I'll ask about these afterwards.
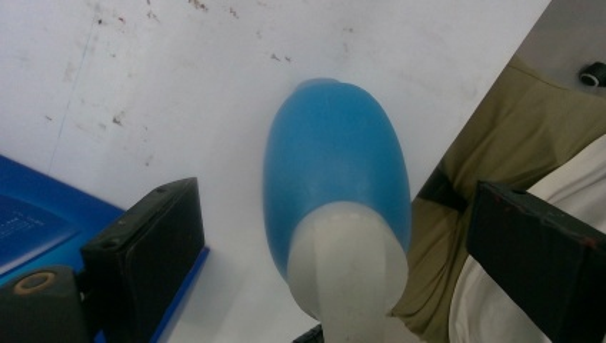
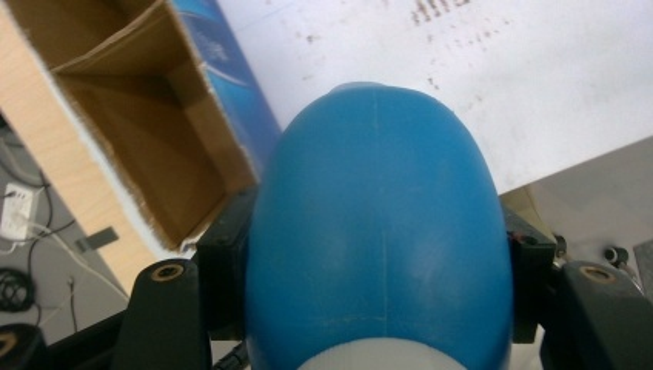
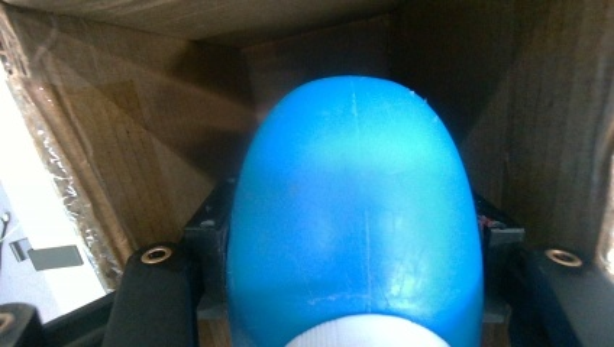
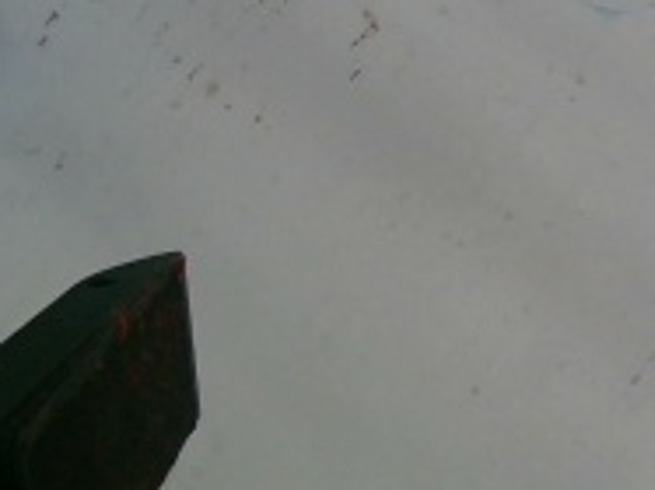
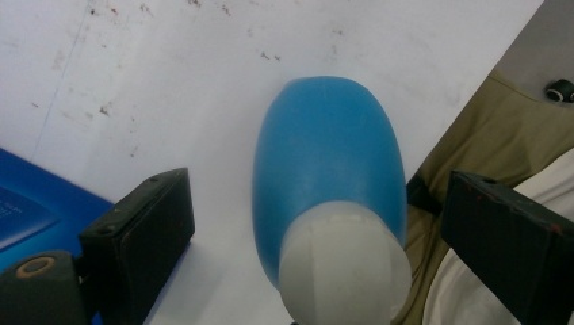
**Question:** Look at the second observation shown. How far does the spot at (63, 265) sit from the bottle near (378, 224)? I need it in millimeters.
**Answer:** roughly 1533 millimetres

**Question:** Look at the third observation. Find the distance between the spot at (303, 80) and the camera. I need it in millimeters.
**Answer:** roughly 208 millimetres

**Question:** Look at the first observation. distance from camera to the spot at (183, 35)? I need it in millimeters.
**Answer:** roughly 243 millimetres

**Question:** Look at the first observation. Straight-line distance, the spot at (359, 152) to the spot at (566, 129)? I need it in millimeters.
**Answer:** roughly 362 millimetres

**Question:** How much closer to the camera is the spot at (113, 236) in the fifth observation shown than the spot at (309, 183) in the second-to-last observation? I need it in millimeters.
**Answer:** 256 millimetres

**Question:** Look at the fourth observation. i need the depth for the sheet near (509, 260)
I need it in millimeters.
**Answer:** roughly 293 millimetres

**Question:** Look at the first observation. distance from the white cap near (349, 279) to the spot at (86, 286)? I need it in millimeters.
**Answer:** roughly 57 millimetres

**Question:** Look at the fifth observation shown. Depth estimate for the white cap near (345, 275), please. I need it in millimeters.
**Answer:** roughly 66 millimetres

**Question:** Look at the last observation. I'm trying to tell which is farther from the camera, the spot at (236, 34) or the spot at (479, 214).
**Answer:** the spot at (236, 34)

